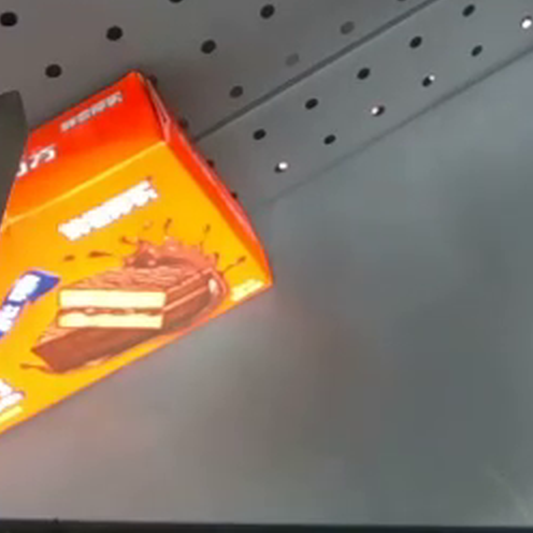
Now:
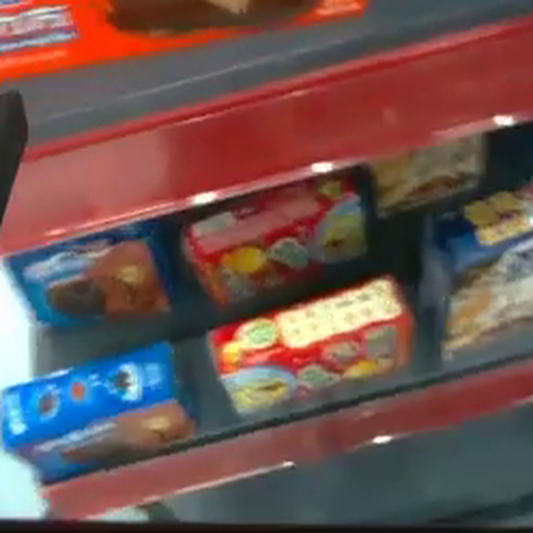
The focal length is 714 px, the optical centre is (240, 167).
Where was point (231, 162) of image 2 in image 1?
out of view
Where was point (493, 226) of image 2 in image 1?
out of view
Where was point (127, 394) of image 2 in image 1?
out of view
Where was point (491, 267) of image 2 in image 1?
out of view
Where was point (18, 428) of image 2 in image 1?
out of view
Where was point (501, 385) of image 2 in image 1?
out of view
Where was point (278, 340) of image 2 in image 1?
out of view
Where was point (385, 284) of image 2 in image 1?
out of view
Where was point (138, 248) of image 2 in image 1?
out of view
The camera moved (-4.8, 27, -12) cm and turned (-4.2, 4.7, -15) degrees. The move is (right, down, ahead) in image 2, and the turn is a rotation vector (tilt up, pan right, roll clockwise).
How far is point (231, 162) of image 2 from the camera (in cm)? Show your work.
Same point in image 1: out of view, so can't triangulate
Depth by eye ≈ 24.6 cm
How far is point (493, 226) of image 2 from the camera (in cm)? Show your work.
Same point in image 1: out of view, so can't triangulate
Depth by eye ≈ 47.2 cm
